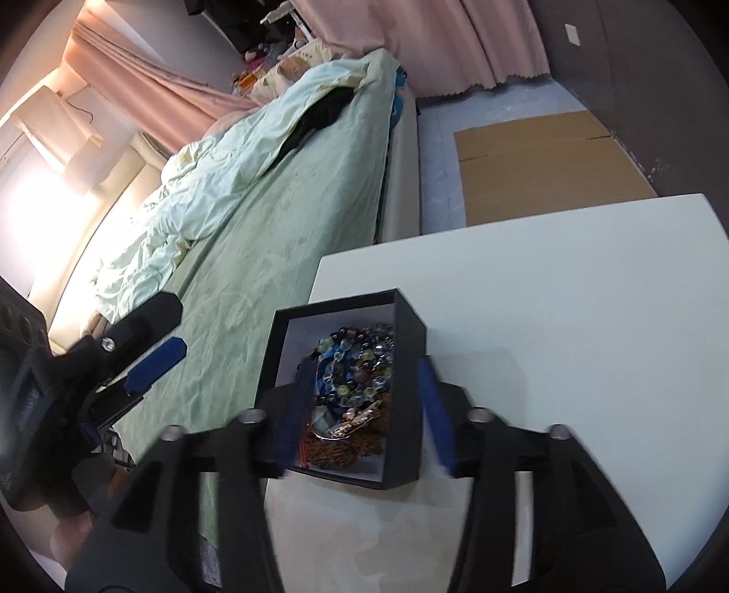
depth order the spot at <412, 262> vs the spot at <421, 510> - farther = the spot at <412, 262>
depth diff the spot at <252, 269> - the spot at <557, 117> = -0.415 meters
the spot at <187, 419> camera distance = 0.307 meters
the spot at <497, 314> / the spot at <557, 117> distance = 1.239 meters
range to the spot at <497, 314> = 0.189 meters
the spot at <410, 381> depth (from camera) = 0.162 meters
